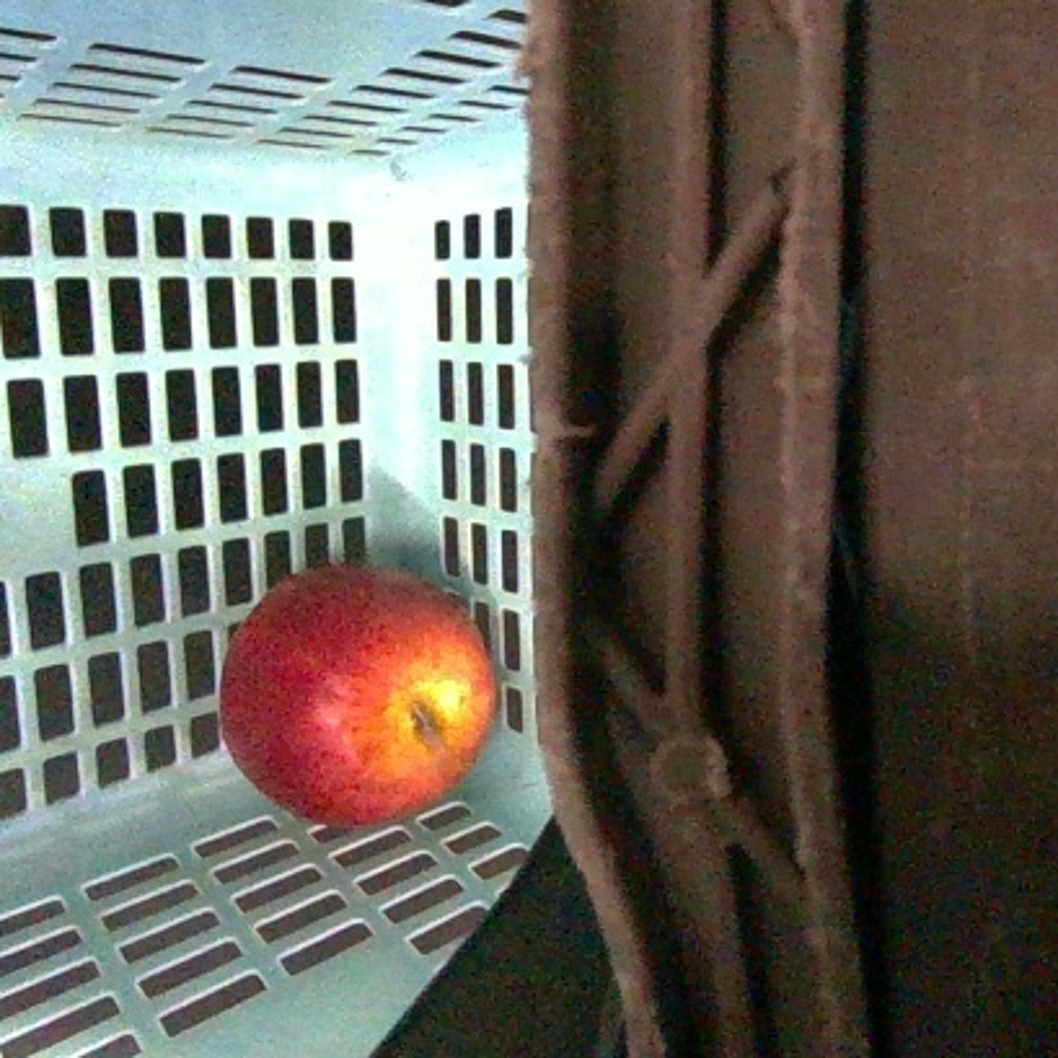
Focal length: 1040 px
Q1. What's the actual width across the red apple? (in cm) Answer in JSON.
A1. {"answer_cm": 7.5}

Q2. What depth does the camera see the red apple at? (in cm) Answer in JSON.
A2. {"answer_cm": 27.6}

